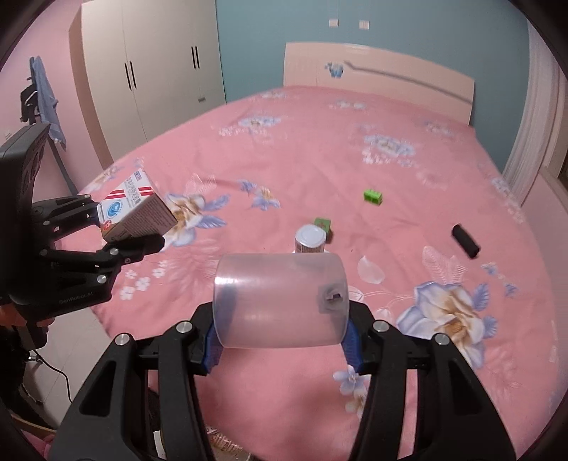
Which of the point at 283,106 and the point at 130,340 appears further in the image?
the point at 283,106

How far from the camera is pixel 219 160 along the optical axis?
65.6cm

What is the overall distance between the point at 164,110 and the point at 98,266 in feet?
7.462

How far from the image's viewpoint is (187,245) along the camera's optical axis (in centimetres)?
40.2

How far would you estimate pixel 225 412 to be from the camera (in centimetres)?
18.8

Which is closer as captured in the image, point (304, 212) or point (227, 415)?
point (227, 415)

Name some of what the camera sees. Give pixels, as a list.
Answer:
- clear plastic cup (280,301)

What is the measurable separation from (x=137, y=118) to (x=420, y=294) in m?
2.272

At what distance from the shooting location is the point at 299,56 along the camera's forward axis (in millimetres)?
1564

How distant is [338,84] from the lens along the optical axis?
5.232ft

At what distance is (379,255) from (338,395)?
0.847ft

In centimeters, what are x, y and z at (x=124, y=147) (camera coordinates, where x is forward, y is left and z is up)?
(149.4, 142.7, 77.8)

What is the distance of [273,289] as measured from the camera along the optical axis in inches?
3.44

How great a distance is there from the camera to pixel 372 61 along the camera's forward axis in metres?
1.308

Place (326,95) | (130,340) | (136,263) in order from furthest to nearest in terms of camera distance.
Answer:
(326,95) > (136,263) > (130,340)

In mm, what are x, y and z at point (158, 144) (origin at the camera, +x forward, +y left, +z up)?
(842, 574, 411)

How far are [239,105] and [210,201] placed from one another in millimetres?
1108

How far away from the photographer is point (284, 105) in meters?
1.205
